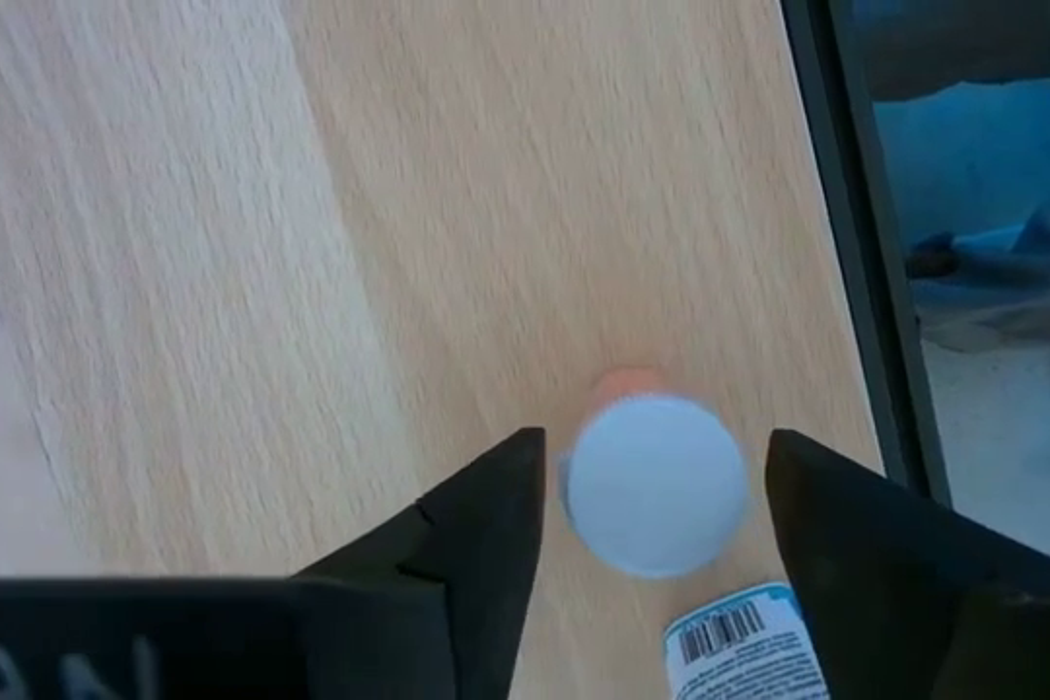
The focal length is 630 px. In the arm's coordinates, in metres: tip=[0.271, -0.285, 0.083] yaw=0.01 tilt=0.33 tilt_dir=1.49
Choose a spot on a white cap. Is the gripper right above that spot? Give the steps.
White cap: pixel (654, 487)
Where the gripper would land: (658, 465)
Offset right in the picture ≈ -0.002 m
Offset up in the picture ≈ 0.000 m
Picture right, in the arm's axes = (cos(yaw), sin(yaw)) = (cos(0.01), sin(0.01)) = (1.000, 0.010)
Picture up, in the arm's axes = (-sin(yaw), cos(yaw)) = (-0.010, 1.000)
Move = offset right · picture right + offset up · picture up = -0.002 · (1.000, 0.010) + 0.000 · (-0.010, 1.000) = (-0.002, 0.000) m
Goal = tip + move = (0.271, -0.285) + (-0.002, 0.000) = (0.269, -0.285) m
Length of the move = √((-0.002)² + 0.000²) = 0.002 m
Lined up (within 0.02 m)? 0.002 < 0.02, so yes
